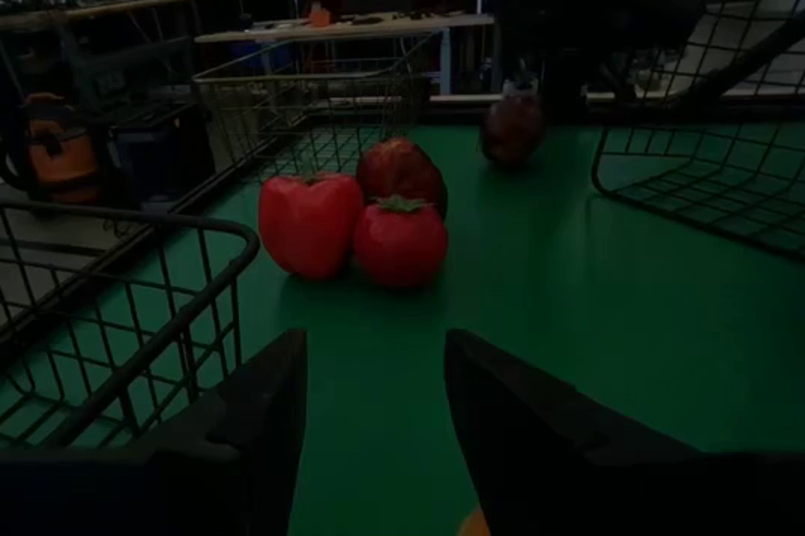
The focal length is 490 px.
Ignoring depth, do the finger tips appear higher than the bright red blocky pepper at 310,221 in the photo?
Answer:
no
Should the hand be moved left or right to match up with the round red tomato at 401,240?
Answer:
right
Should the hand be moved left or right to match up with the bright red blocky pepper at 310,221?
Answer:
left
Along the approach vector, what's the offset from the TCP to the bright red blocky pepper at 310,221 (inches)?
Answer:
9.1 in
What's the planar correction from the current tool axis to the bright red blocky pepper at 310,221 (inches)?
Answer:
1.2 in to the left / 1.1 in down
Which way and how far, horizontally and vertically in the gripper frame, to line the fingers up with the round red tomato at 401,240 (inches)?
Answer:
1.2 in to the right / 1.4 in down
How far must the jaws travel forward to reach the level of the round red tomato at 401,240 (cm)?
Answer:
21.0 cm
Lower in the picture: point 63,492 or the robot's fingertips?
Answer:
point 63,492
